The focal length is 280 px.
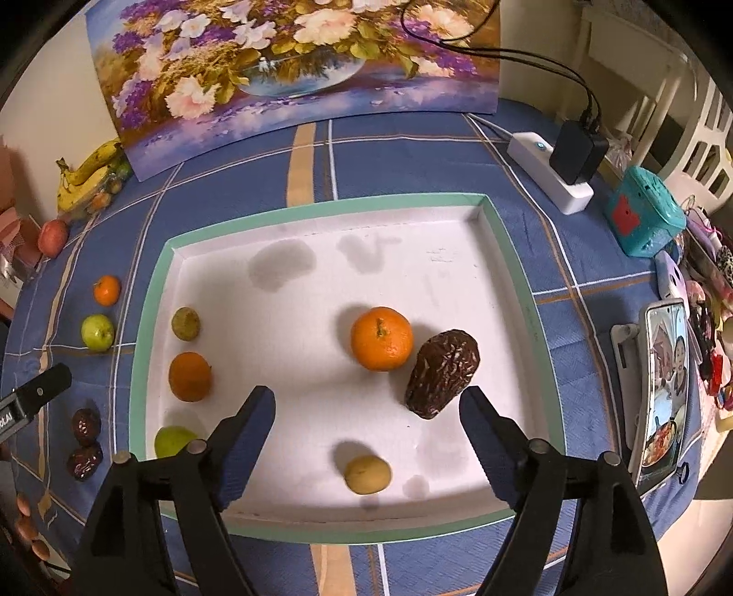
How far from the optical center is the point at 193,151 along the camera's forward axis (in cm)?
31.4

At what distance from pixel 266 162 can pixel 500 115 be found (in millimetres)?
361

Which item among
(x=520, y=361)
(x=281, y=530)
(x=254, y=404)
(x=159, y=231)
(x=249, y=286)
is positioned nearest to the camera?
(x=254, y=404)

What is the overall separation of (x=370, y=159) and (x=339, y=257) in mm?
131

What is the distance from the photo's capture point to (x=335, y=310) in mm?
202

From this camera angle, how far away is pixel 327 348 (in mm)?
191

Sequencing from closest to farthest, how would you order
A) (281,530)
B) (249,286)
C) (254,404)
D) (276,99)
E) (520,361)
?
(254,404), (281,530), (520,361), (249,286), (276,99)

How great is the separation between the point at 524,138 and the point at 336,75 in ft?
0.825

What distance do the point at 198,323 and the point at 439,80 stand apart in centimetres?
41.5

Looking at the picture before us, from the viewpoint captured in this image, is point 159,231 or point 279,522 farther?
point 159,231

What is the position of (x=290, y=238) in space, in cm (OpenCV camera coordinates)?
(-6.5, -6.6, 23.1)

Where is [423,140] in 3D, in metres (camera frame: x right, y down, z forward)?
(0.070, -0.210, 0.286)

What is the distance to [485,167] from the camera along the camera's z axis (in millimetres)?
263

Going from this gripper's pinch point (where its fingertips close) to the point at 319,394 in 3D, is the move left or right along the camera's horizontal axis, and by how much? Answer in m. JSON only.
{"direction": "left", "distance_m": 0.031}

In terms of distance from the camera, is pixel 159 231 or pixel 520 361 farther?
pixel 159 231

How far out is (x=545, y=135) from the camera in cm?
30.6

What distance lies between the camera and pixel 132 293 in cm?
22.6

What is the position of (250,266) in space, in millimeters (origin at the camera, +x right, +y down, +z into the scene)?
(-98, -41, 223)

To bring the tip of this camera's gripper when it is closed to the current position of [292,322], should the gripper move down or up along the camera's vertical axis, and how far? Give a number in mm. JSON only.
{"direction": "up", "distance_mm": 31}

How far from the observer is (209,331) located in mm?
201

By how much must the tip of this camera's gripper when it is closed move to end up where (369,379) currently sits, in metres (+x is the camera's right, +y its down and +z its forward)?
(0.001, 0.006, 0.051)

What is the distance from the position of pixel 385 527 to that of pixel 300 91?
46.0 cm

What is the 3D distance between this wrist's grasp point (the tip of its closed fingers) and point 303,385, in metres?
0.068

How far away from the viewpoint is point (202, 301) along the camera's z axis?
0.698 feet

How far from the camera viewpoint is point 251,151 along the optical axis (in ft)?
0.985

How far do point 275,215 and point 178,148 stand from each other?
0.288m
